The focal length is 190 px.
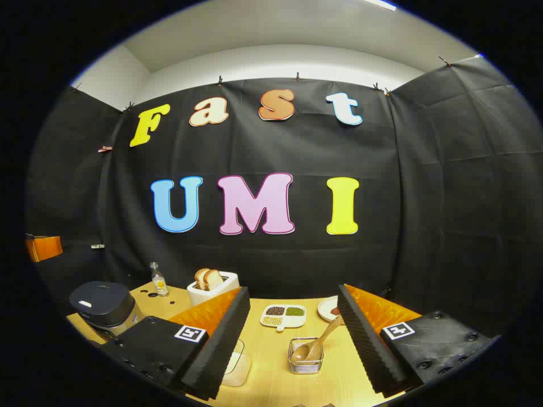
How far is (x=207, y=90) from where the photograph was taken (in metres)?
0.932

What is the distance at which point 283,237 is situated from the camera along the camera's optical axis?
0.851m

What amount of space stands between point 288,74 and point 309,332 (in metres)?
1.578

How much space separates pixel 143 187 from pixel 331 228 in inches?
43.42

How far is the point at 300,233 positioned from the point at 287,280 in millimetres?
282

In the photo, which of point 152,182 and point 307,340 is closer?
point 307,340

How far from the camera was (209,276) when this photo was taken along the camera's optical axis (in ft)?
1.848

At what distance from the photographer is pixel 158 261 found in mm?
875

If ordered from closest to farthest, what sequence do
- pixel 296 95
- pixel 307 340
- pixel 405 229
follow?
pixel 307 340
pixel 405 229
pixel 296 95

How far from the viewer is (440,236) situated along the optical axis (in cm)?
55.2

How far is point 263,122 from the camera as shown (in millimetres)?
887

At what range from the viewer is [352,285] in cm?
81.9

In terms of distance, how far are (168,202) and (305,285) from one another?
0.894m

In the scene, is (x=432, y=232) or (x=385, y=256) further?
(x=385, y=256)

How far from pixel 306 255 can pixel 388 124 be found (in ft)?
3.421

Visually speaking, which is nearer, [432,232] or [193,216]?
[432,232]

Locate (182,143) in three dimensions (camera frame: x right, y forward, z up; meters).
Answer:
(-0.526, 0.915, 0.393)

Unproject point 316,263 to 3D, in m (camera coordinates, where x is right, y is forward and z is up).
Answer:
(0.219, 0.835, -0.341)

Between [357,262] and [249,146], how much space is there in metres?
0.889

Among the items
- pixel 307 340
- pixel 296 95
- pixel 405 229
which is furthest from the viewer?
pixel 296 95

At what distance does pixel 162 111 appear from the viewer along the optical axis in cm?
90.1

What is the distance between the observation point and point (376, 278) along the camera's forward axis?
0.818 meters

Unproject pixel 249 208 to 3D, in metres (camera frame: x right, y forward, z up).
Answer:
(-0.105, 0.863, -0.029)
